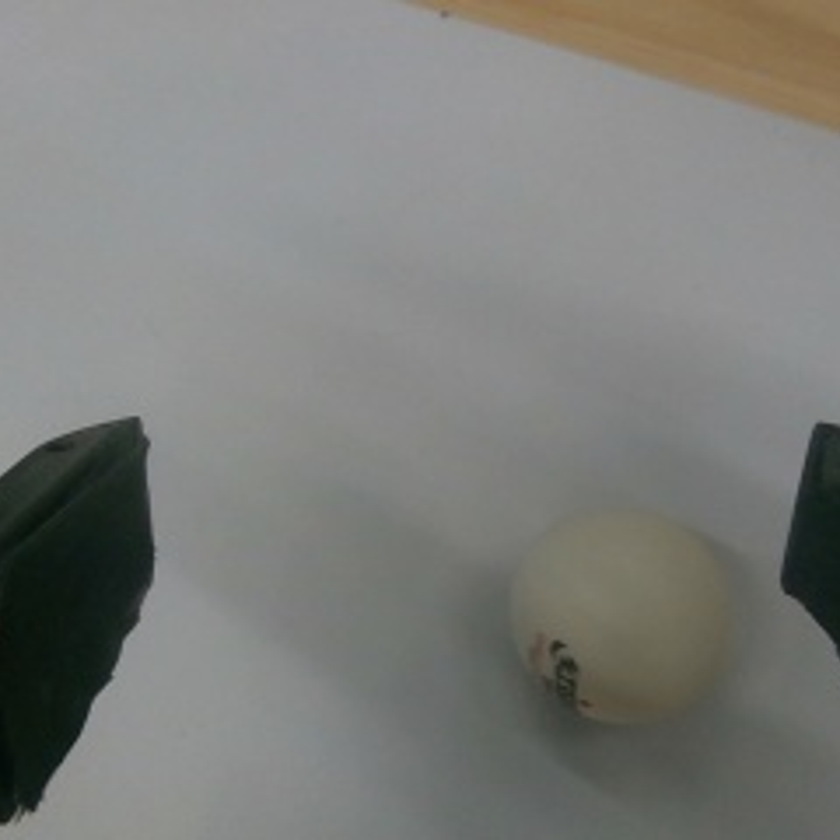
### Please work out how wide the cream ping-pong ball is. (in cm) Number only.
3.7

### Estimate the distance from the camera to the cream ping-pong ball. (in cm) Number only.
12.8

